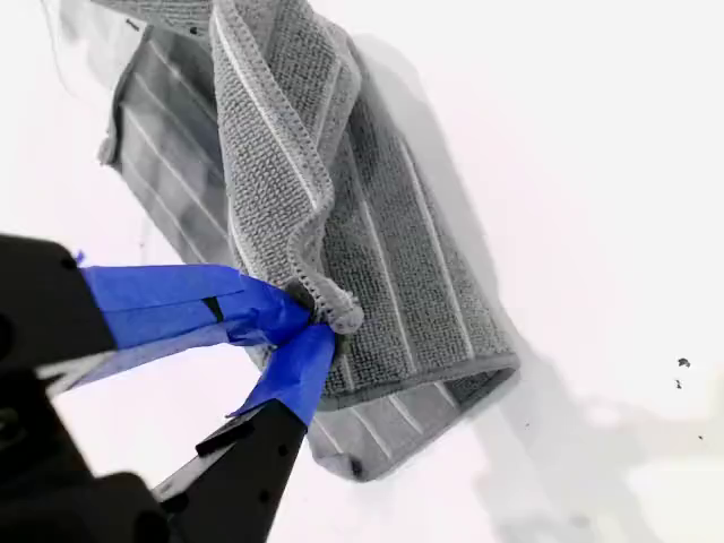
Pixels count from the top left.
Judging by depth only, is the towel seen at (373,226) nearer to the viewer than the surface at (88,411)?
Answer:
yes
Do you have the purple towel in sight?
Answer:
no
